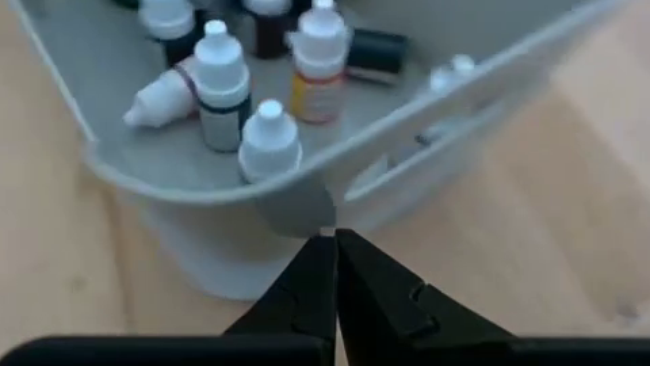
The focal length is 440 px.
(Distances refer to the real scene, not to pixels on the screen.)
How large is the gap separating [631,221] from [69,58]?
0.753ft

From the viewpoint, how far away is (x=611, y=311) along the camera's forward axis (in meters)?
0.150

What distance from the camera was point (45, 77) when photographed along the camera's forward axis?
17.4 centimetres

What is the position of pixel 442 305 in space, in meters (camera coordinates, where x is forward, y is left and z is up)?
(0.068, -0.018, -0.019)

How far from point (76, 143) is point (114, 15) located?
0.066 m

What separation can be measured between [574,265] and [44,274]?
177 mm

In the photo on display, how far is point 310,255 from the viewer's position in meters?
0.088

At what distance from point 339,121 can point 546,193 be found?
83 mm

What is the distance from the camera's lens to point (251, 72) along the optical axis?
18.1 cm

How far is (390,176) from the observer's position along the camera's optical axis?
116 millimetres

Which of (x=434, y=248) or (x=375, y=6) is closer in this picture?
(x=434, y=248)

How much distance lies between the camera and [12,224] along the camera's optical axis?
0.140m

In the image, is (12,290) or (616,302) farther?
(616,302)

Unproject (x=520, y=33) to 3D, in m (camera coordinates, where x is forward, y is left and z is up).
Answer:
(0.146, -0.064, 0.049)

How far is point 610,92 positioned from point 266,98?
15.4 cm

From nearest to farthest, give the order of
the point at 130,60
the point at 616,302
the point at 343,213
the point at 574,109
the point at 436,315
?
the point at 436,315 → the point at 343,213 → the point at 616,302 → the point at 130,60 → the point at 574,109

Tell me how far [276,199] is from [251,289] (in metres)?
0.053

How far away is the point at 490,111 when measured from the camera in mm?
126

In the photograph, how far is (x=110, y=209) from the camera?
14.7cm

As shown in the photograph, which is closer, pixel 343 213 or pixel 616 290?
pixel 343 213

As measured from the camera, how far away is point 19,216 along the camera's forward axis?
5.59 inches

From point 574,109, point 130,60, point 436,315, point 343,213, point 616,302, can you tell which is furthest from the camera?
point 574,109

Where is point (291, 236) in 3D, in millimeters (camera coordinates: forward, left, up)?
(109, 9, -13)
